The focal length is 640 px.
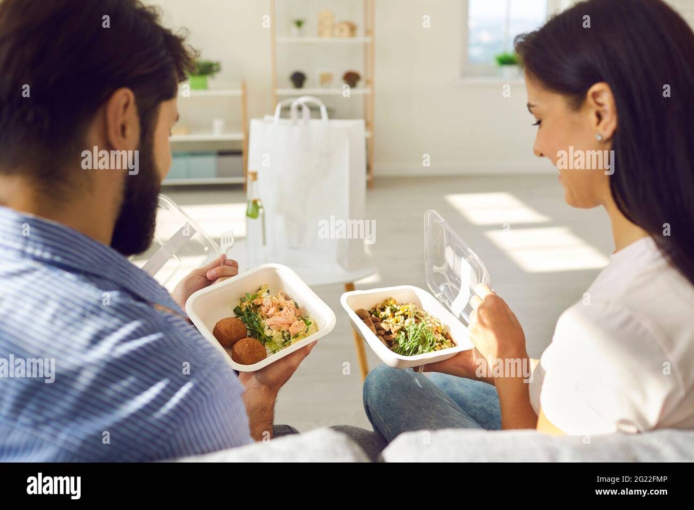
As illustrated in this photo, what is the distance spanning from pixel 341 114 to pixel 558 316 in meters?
2.94

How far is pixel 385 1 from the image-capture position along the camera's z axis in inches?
192

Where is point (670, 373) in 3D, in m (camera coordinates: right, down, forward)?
(0.37, 0.13, 0.73)

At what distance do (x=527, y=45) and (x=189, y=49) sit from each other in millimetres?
520

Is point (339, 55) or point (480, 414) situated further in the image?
point (339, 55)

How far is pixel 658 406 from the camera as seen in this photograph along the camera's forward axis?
28.3 inches

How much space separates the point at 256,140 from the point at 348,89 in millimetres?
1887

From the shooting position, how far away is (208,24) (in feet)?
15.7

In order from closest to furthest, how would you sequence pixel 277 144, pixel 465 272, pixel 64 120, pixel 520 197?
pixel 64 120 < pixel 465 272 < pixel 277 144 < pixel 520 197

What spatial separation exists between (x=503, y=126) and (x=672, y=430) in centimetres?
484

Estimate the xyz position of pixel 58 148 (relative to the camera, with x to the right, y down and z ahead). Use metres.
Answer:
(-0.33, -0.12, 0.74)

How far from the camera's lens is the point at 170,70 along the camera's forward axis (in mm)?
842

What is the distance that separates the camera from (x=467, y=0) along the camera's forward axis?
198 inches

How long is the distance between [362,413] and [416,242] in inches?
67.9

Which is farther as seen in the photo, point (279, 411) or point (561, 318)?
point (279, 411)

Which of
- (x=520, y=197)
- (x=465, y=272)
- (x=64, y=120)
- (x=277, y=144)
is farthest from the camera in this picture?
(x=520, y=197)

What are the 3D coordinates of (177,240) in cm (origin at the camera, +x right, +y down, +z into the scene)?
(-34, -3, 127)

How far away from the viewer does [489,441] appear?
2.16ft

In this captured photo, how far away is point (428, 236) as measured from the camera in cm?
132

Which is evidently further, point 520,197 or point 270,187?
point 520,197

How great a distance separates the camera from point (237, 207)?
4.34 meters

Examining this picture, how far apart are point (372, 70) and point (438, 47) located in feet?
2.07

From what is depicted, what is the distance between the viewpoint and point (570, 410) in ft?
2.63
